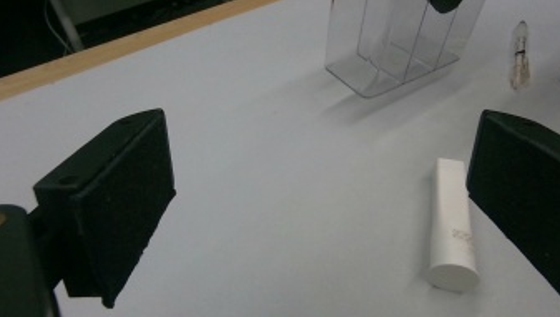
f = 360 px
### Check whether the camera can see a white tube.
Yes

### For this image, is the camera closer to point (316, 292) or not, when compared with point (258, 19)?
Yes

